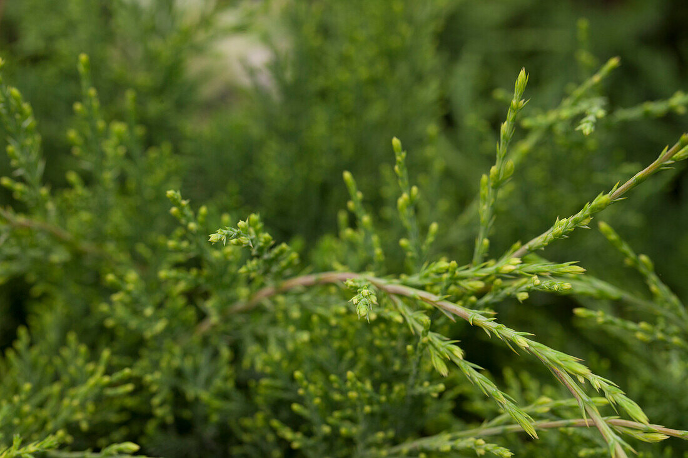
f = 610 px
The camera sees the conifer sprig located at (499, 170) at a depth of 15.6 centimetres.
Looking at the spot at (399, 345) and the spot at (107, 145), the camera sits closer to the spot at (399, 345).
As far as I can tell, the spot at (394, 310) is 16.4 centimetres from the camera.
The conifer sprig located at (499, 170) and the spot at (399, 345) sit about 5.7 centimetres from each other.
The spot at (244, 316) sits 20.8 centimetres from the camera.
As the crow flies, the spot at (244, 316) to the spot at (107, 145) is 7.5 centimetres.
